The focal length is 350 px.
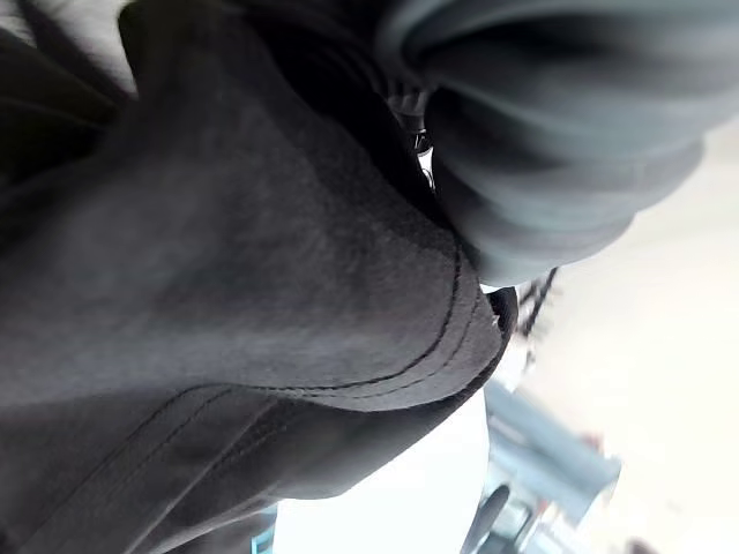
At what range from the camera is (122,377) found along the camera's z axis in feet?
0.22

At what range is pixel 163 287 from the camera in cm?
6.1

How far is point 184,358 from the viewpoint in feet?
0.23

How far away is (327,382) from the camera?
0.264ft

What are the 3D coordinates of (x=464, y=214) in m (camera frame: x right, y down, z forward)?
(0.018, -0.016, 0.075)

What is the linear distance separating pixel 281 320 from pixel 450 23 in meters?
0.06

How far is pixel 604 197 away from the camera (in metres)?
0.07

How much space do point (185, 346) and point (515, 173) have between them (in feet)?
0.23

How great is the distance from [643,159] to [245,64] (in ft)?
0.23

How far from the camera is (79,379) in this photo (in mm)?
64

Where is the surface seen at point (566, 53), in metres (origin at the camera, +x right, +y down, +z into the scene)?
(0.026, -0.033, 0.049)

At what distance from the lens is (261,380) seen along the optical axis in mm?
82

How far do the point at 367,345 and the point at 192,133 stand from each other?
0.168ft

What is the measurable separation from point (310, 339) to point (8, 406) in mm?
65

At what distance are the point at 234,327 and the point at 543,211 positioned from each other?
66 mm

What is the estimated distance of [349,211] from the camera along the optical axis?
0.248ft

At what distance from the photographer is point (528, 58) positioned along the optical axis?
5.2 centimetres

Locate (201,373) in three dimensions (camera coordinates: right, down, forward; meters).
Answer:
(-0.039, 0.019, 0.076)
